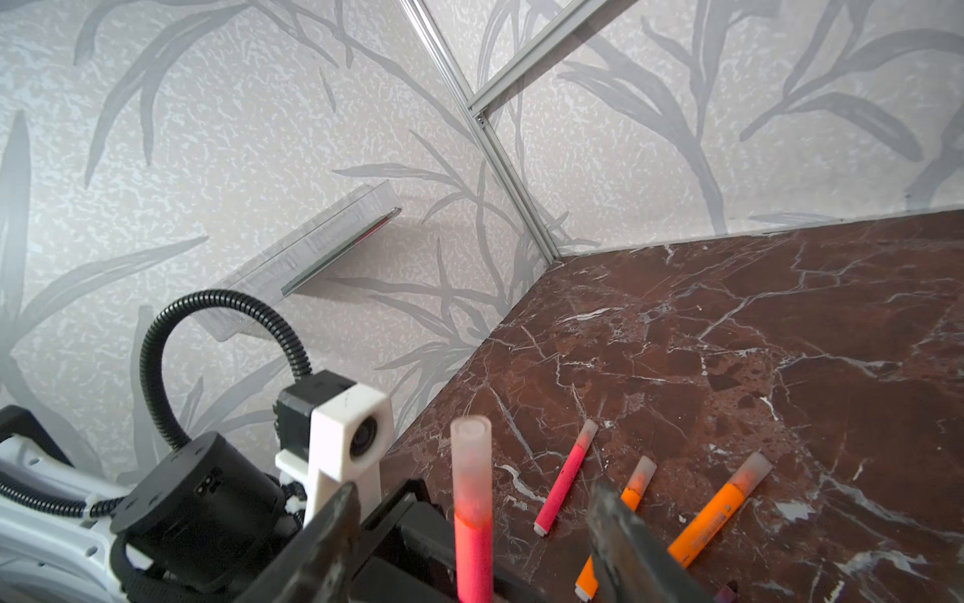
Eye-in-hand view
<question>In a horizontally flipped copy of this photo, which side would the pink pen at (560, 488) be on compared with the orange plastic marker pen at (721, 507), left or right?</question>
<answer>right</answer>
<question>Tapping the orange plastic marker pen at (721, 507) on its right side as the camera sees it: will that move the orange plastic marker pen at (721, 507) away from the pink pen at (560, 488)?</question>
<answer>no</answer>
